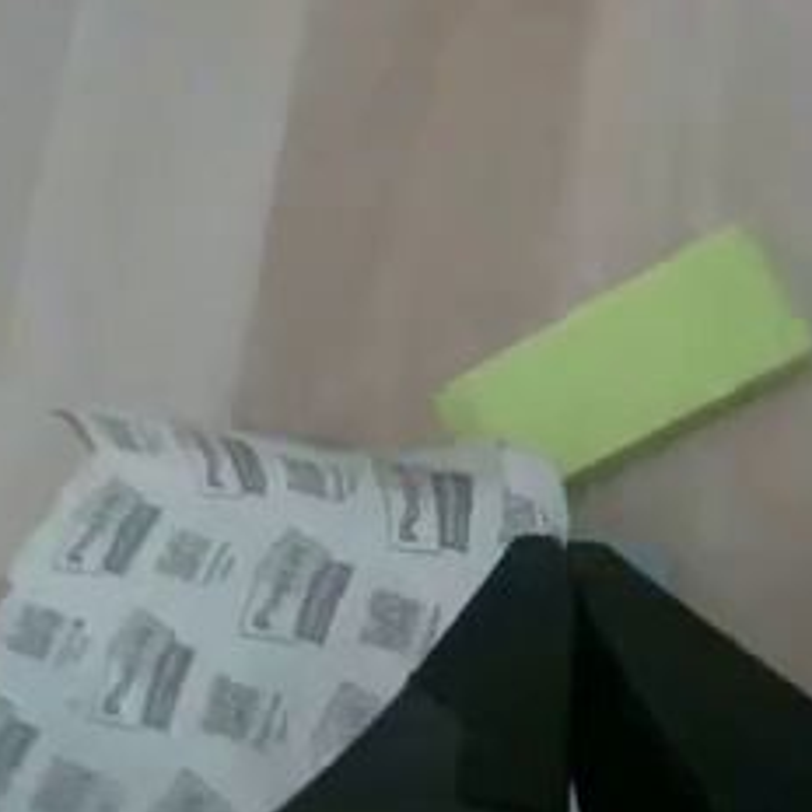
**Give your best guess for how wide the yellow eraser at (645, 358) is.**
approx. 1.9 cm

